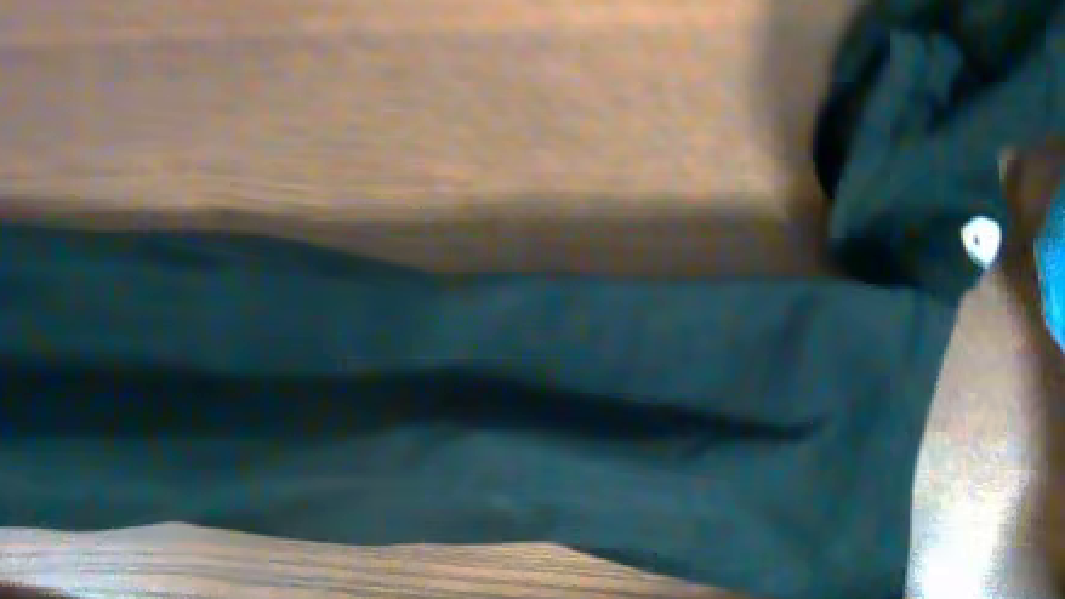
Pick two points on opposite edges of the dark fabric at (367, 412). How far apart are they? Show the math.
Real span ~ 12.1 cm
Edge pixels: (358, 541), (378, 265)
Apparent span = sqrt((378 - 358)**2 + (541 - 265)**2) = 277 px
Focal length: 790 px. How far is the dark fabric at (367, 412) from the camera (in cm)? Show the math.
Depth = focal length * real span / apparent span = 790 * 12.1 / 277 = 34.5 cm
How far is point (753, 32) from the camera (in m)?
0.335
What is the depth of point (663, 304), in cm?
32.1
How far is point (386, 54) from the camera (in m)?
0.349
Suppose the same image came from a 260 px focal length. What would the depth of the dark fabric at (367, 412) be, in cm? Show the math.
Depth = focal length * real span / apparent span = 260 * 12.1 / 277 = 11.4 cm
